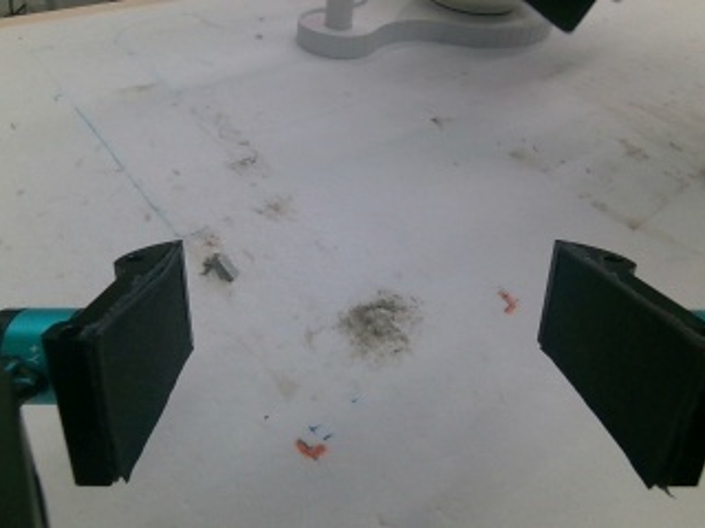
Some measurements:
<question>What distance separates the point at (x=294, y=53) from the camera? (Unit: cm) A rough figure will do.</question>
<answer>Approximately 33 centimeters.</answer>
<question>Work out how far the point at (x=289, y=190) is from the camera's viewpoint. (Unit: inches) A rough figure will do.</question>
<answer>9 inches, roughly.</answer>
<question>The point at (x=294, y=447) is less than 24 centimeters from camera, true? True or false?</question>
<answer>True.</answer>
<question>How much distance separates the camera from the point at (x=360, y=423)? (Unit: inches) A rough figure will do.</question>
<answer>Close to 6 inches.</answer>
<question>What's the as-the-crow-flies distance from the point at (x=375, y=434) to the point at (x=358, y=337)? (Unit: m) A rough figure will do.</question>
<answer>Best guess: 0.04 meters.</answer>
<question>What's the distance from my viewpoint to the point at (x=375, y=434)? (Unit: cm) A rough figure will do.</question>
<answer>Approximately 15 centimeters.</answer>
